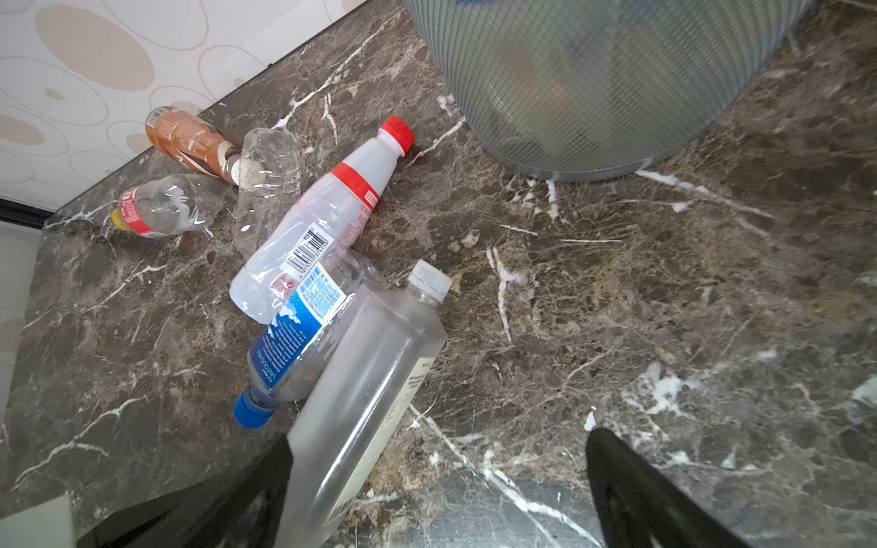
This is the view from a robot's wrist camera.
Input: In the camera image, if the gripper moves a little to the right, is it moving toward or away from the brown bottle near x=185, y=137?
Output: away from
Input: Scanning the image left to right, which of the red-capped bottle near x=332, y=209 or the brown bottle near x=185, y=137 would the arm reach last?
Output: the red-capped bottle
